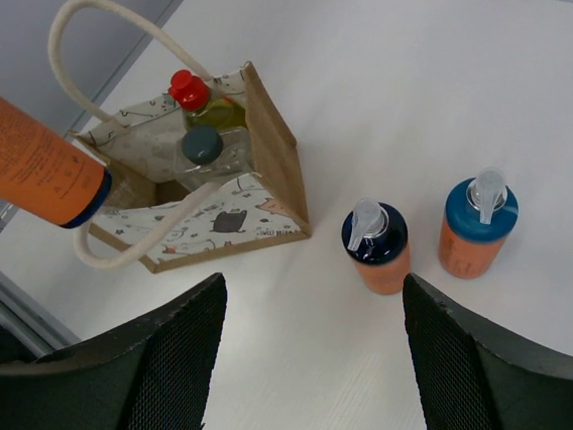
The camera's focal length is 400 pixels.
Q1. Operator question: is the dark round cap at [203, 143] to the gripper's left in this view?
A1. yes

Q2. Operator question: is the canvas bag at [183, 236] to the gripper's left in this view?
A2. yes

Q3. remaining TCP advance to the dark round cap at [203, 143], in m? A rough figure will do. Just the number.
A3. 0.19

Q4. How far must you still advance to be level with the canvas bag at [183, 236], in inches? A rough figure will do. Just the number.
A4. 8

